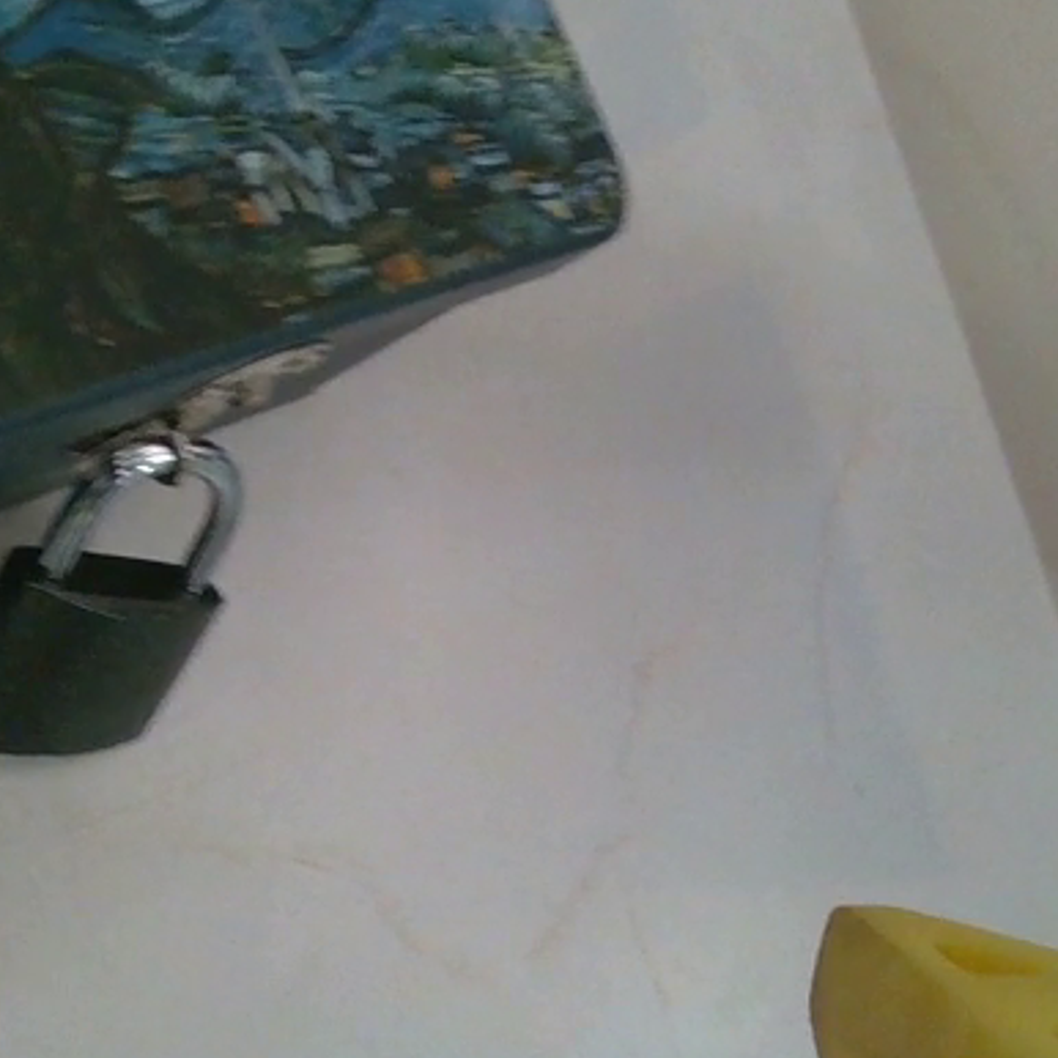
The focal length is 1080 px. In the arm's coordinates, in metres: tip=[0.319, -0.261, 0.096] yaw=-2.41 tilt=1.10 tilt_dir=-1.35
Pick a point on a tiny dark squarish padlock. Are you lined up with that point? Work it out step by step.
Tiny dark squarish padlock: at (72, 656)
Spot straight below the gripper: (1, 992)
Gap right in the image ~ -0.007 m, ignoring height (the point only appears right of the landing spot because of the viewpoint)
Gap up in the image ~ 0.040 m
Image right, in the arm's axes = (cos(yaw), sin(yaw)) = (cos(-2.41), sin(-2.41)) = (-0.744, -0.668)
Image up, in the arm's axes = (-sin(yaw), cos(yaw)) = (0.668, -0.744)
Move = gap right * image right + gap up * image up = -0.007 * (-0.744, -0.668) + 0.040 * (0.668, -0.744) = (0.032, -0.025) m
New position = tip + move = (0.319, -0.261) + (0.032, -0.025) = (0.351, -0.286) m
Length of the move = sqrt(0.032**2 + (-0.025)**2) = 0.041 m
Lined up (within 0.02 m)? 0.041 >= 0.02, so no
